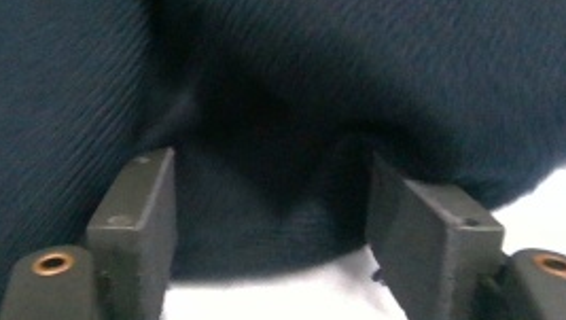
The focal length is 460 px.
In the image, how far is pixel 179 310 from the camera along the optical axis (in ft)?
0.360

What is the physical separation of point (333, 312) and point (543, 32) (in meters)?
0.078

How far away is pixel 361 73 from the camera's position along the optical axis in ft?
0.321

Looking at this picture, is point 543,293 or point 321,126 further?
point 321,126

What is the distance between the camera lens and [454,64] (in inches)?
3.84

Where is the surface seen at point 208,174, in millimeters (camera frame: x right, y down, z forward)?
(-16, 3, 97)

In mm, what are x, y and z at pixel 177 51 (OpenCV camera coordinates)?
(-24, -24, 100)

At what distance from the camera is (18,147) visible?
0.103m

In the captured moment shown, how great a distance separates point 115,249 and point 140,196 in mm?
11

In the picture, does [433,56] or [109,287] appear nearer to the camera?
[109,287]

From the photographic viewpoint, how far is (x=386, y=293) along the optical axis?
112 mm

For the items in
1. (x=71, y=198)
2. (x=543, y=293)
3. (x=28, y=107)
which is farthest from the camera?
(x=28, y=107)

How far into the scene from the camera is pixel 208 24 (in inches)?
4.11

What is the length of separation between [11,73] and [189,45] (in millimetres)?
48

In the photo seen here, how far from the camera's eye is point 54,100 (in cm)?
10.6

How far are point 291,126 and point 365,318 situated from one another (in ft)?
0.177

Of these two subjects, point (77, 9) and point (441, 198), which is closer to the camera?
point (441, 198)

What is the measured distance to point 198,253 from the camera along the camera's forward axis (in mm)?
96

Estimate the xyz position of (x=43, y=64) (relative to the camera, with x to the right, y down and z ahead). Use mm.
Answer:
(-60, -24, 109)

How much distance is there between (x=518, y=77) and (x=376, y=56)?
29 millimetres

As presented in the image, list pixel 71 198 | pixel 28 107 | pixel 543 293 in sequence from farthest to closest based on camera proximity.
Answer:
pixel 28 107 > pixel 71 198 > pixel 543 293

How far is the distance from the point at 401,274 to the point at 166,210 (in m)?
0.045

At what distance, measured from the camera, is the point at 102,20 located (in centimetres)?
10.3
